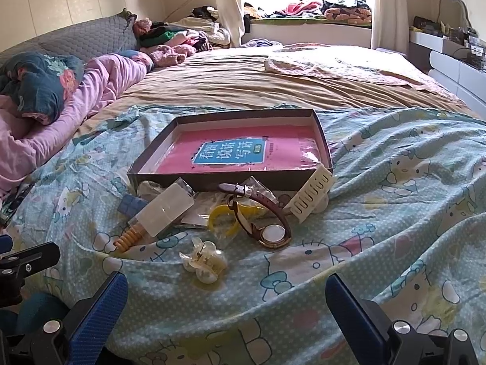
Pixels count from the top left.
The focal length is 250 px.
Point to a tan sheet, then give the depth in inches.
269,80, 30.2 inches
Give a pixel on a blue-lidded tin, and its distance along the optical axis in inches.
The camera can't see the blue-lidded tin from here.
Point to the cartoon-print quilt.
408,192
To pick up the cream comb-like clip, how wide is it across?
1.2 inches
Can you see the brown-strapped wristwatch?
Yes
